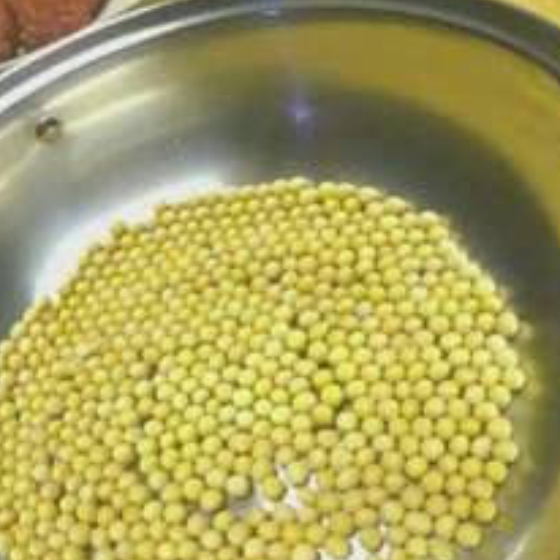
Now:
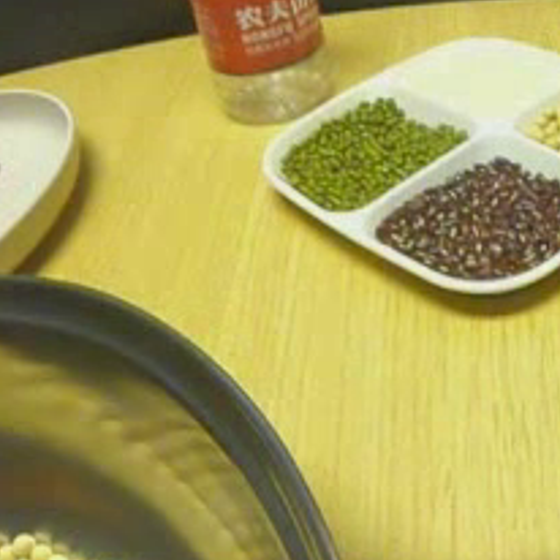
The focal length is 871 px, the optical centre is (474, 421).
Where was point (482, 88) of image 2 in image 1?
out of view
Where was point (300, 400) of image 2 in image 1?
hidden
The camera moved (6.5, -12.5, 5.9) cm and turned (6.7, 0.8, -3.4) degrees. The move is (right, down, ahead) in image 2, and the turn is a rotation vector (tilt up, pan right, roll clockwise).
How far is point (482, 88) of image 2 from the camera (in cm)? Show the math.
Match in image 1: out of view, so can't triangulate
Estimated depth ≈ 38.3 cm
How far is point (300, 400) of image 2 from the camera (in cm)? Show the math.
Match in image 1: hidden, so can't triangulate
Estimated depth ≈ 29.9 cm
